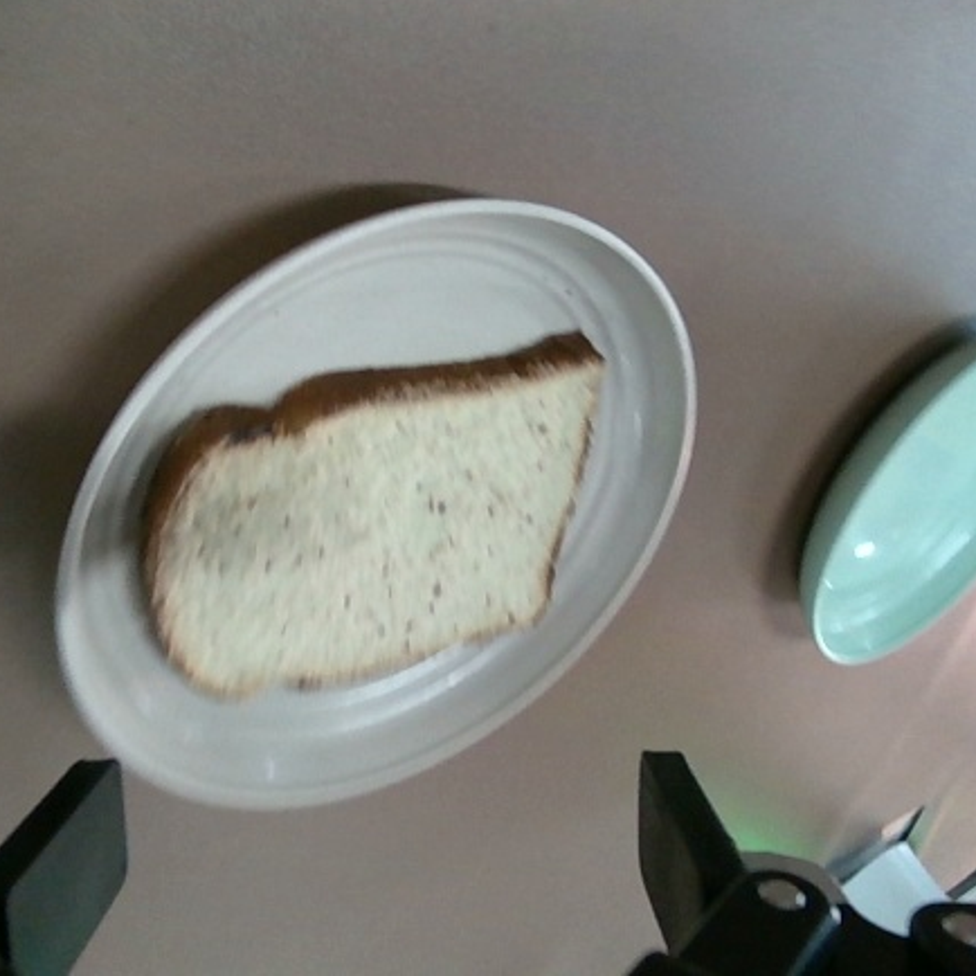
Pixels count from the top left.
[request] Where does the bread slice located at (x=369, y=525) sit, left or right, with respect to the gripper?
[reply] Left
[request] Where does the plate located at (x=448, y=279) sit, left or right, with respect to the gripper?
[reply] Right
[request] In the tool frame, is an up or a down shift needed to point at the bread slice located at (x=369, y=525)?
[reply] Up
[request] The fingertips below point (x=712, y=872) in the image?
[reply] No
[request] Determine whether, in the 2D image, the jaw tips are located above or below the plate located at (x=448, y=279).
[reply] Below
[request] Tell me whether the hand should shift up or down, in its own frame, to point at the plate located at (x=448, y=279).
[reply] Up
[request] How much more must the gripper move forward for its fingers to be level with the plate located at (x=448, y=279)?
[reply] 7.4 centimetres
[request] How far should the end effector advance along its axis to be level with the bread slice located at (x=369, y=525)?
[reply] 8.7 centimetres
